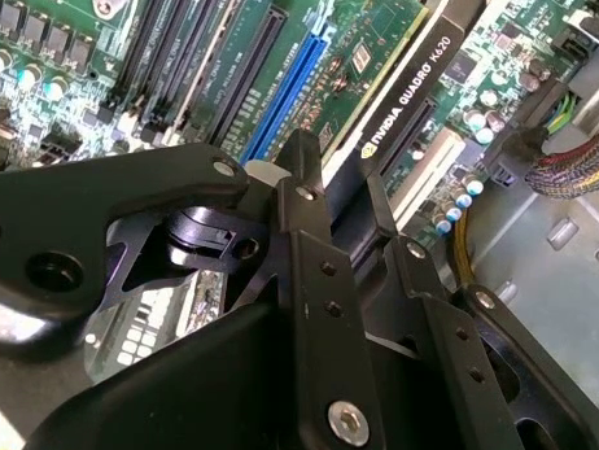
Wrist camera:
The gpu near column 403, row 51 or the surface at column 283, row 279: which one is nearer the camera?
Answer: surface at column 283, row 279
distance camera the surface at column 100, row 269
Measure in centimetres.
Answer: 7.1
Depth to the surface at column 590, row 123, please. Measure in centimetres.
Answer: 22.0
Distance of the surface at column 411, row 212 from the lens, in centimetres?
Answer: 25.9
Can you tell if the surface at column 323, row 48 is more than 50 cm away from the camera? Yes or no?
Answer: No.
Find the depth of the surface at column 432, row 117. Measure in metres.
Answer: 0.247
